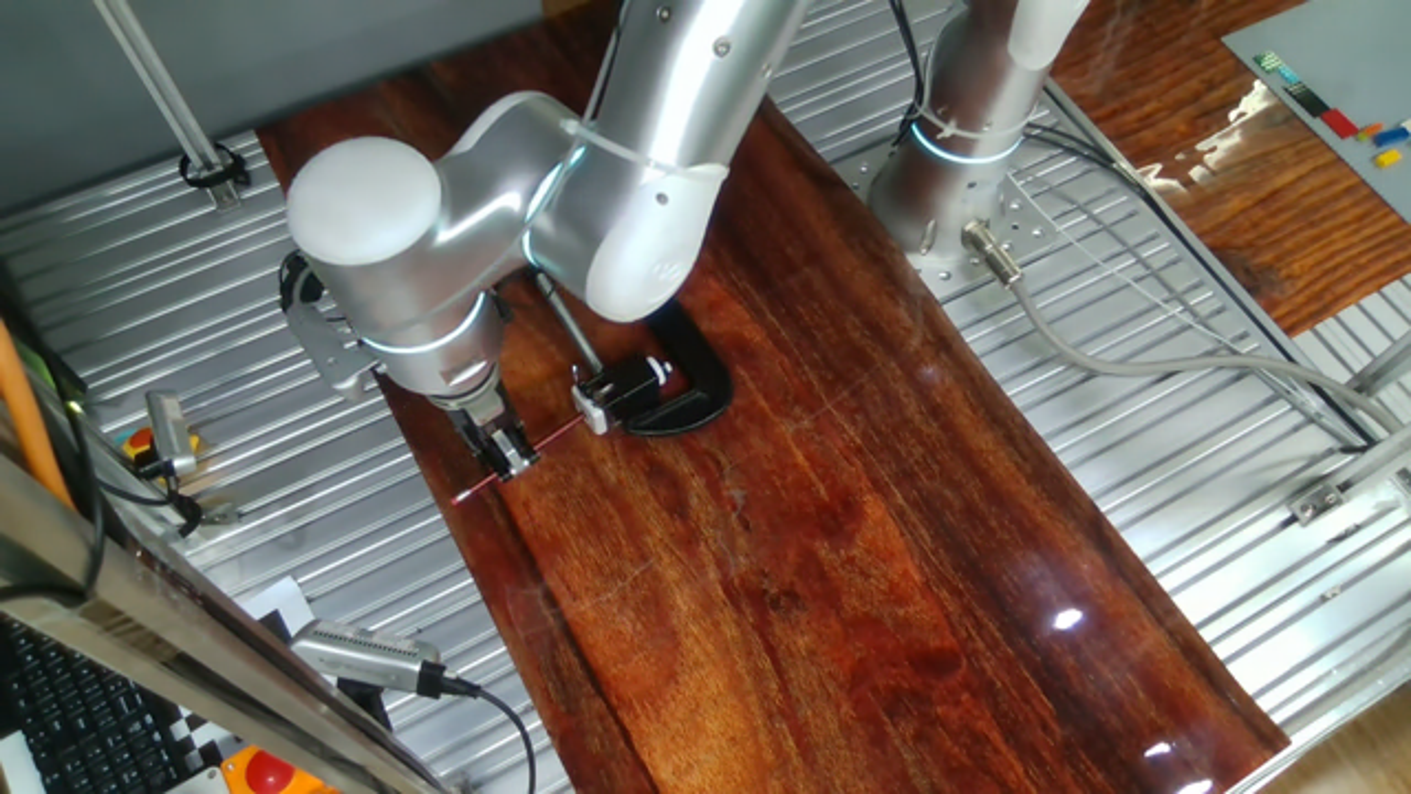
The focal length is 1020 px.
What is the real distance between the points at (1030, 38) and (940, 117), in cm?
14.2
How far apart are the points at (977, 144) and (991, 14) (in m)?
0.162
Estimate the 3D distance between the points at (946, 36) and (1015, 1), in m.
0.118
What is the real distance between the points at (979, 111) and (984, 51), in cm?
7.0
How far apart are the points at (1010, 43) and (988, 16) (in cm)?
3.2
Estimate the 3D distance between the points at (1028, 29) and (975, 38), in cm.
6.1
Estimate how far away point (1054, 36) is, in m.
0.939
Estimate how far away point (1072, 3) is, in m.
0.908
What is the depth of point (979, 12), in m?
0.928
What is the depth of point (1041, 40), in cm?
92.9
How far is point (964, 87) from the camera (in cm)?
99.9
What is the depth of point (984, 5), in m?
0.917
